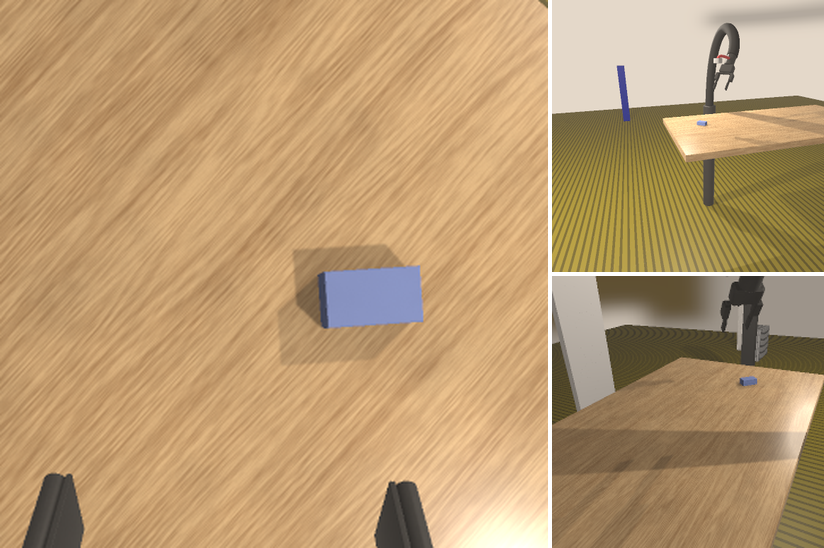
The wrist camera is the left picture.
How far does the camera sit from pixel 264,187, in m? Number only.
0.317
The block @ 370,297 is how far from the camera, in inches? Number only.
11.8
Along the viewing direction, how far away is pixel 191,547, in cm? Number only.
29.7
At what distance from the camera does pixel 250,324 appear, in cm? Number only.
31.0
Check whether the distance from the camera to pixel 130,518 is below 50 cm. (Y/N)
Y
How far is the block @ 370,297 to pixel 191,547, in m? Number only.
0.154
